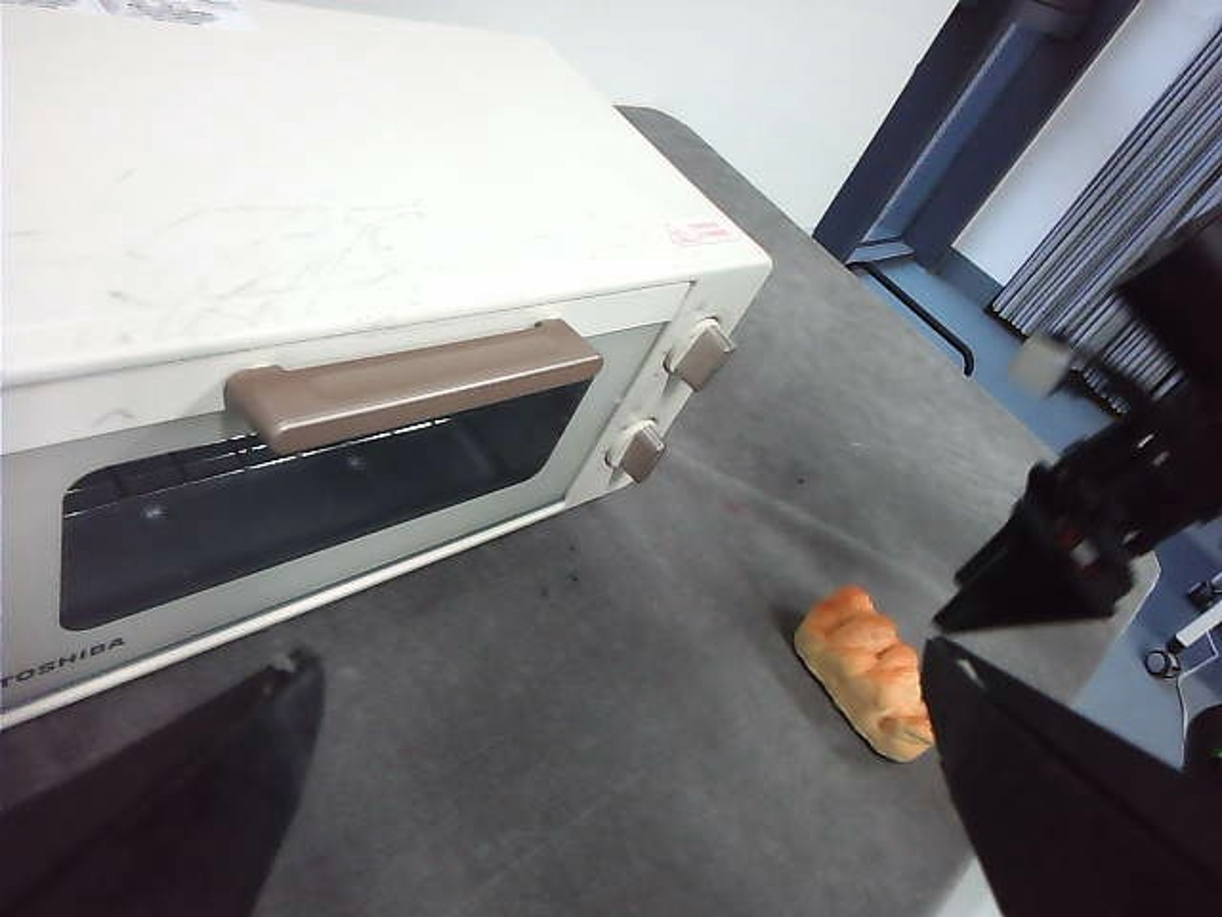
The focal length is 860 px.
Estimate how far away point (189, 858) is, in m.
0.092
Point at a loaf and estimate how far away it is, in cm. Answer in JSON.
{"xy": [869, 669], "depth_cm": 50.9}
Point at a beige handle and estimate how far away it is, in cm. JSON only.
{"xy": [411, 383], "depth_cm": 27.8}
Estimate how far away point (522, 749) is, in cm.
42.0
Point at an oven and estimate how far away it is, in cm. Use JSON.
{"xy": [346, 251], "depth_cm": 29.0}
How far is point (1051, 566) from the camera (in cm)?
42.4
